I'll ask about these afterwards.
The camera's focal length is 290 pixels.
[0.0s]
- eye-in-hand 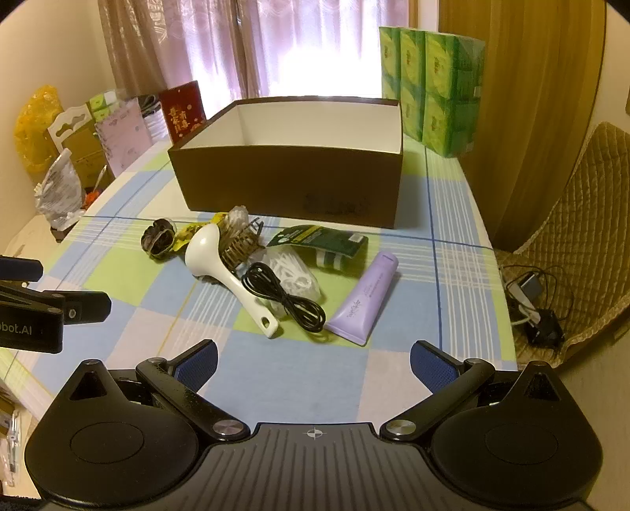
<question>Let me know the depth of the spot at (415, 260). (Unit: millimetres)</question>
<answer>366 millimeters.</answer>
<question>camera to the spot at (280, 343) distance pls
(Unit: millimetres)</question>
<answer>302 millimeters.</answer>
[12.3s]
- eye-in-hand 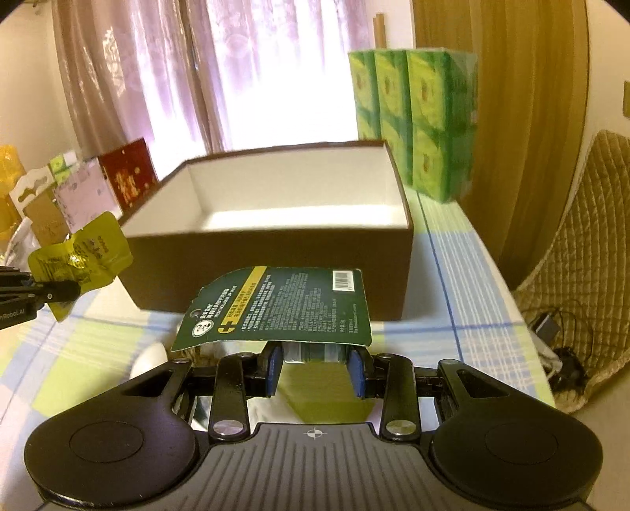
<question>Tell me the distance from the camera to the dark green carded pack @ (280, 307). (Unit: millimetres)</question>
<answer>135 millimeters.</answer>
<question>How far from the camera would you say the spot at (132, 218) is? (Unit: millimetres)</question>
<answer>340 millimeters.</answer>
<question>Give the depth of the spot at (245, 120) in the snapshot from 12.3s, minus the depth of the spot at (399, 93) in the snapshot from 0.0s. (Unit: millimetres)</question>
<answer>764 millimeters.</answer>
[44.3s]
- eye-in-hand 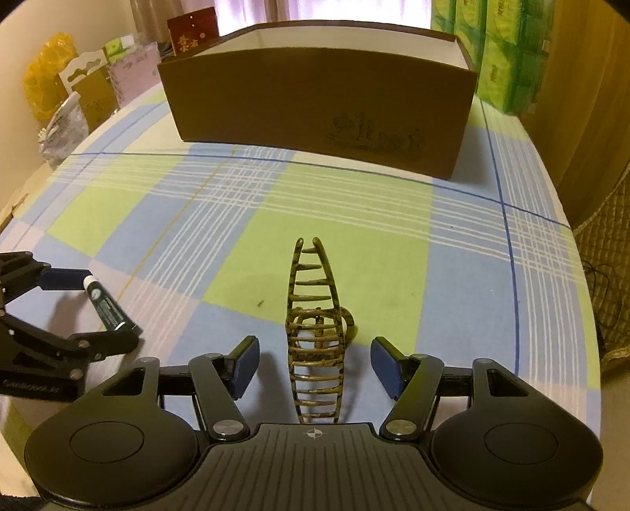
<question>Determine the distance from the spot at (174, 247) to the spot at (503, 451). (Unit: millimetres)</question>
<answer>257 millimeters.</answer>
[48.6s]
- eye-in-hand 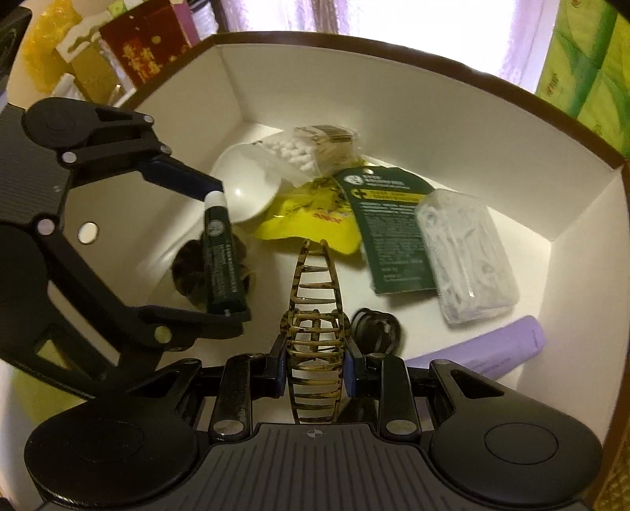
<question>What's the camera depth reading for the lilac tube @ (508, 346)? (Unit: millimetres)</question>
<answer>155 millimeters.</answer>
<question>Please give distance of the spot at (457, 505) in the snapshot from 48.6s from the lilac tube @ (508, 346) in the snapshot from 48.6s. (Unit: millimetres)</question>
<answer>157 millimeters.</answer>
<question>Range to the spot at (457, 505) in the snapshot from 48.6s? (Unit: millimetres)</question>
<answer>33 millimeters.</answer>
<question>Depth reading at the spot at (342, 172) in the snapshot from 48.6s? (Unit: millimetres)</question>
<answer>212 millimeters.</answer>
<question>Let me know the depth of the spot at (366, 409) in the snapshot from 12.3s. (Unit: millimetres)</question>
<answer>235 millimeters.</answer>
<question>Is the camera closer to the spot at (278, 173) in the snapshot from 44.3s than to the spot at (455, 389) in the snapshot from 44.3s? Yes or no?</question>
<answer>No.</answer>
